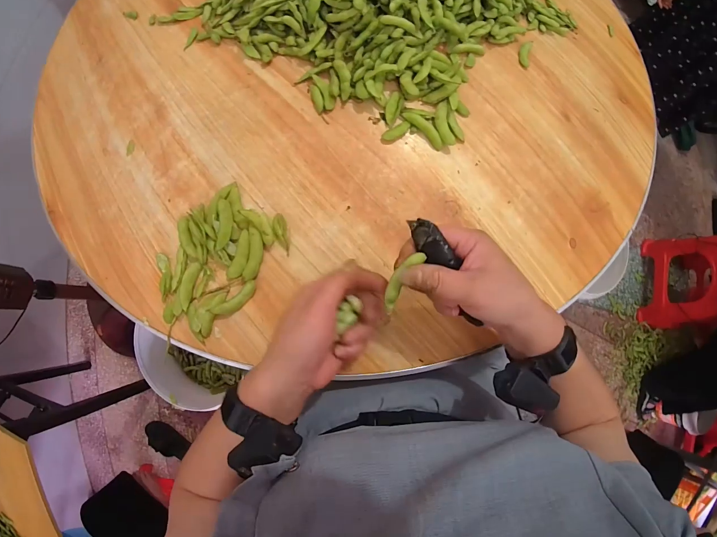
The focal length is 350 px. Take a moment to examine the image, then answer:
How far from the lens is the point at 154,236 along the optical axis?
0.340 m

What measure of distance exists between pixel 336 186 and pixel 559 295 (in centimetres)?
28.3

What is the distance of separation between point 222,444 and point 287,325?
0.130 meters

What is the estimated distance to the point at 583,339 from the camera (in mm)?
1114

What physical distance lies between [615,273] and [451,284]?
923 mm

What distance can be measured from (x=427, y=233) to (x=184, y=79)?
1.192 feet

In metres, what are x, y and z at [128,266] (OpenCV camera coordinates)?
(-0.262, 0.003, 0.332)

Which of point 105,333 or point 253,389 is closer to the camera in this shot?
point 253,389

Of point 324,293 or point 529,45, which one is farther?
point 529,45

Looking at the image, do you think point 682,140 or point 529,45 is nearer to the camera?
point 529,45

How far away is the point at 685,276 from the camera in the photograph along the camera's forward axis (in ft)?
3.794

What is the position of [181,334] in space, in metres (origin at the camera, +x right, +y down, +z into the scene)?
(-0.187, 0.073, 0.330)

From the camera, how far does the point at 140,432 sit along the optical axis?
3.401ft

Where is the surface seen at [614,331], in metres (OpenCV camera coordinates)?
(1.057, 0.286, 1.132)

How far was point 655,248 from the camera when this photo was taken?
1073mm

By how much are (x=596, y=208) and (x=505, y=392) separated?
28.2 cm

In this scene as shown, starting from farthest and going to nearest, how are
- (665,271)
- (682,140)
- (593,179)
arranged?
(682,140) > (665,271) > (593,179)

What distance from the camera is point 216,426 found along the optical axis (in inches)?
10.71

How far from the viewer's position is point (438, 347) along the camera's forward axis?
0.345 metres

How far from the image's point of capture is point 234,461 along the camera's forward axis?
0.244 metres

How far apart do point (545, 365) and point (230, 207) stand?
0.343 metres

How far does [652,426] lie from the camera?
3.538 ft

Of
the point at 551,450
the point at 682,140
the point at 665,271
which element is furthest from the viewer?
the point at 682,140
